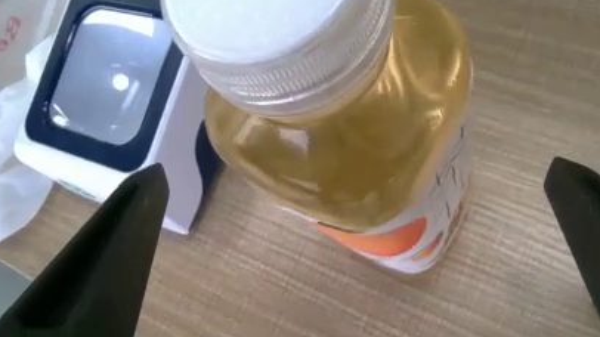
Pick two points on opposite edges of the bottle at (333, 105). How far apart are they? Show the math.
Physical size ≈ 6.0 cm
Edges: (207, 105), (466, 105)
Size in the image = 466 - 207 = 259 px
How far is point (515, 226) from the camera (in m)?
0.227
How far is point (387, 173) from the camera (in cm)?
10.6
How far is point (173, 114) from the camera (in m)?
0.227
